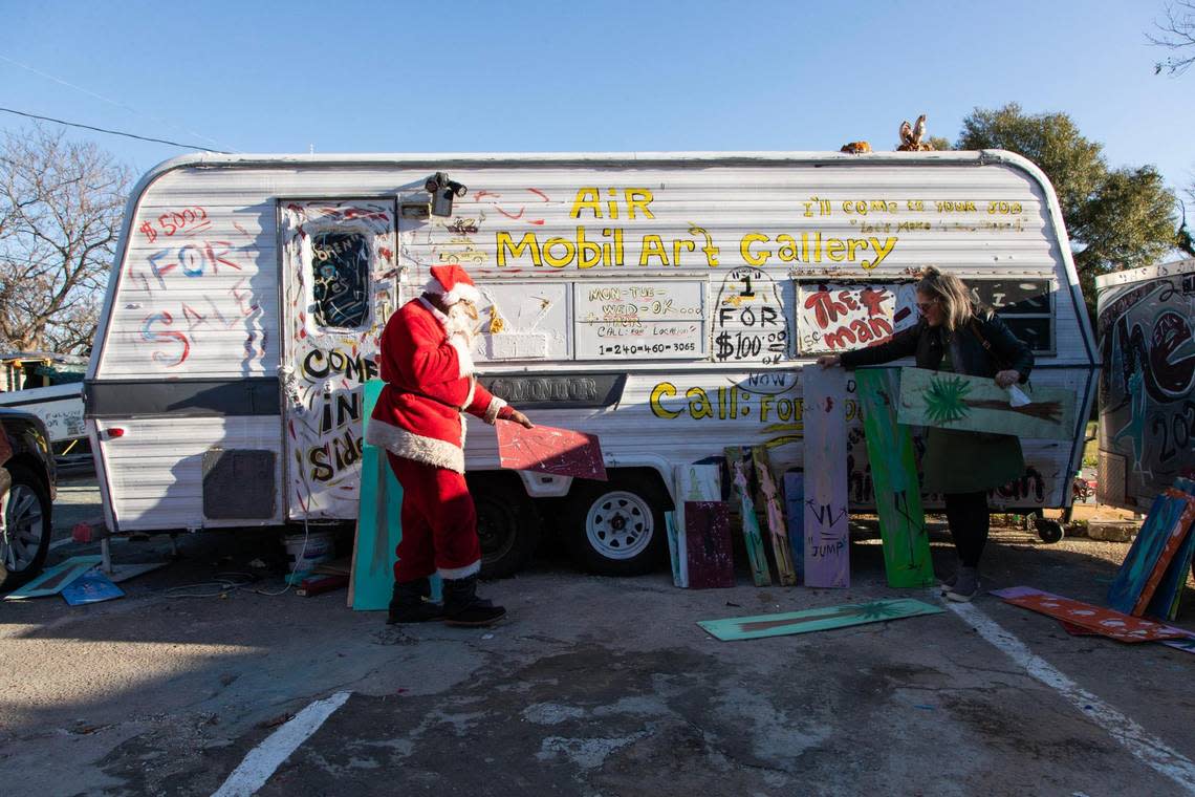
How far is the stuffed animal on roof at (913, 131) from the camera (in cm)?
623.8
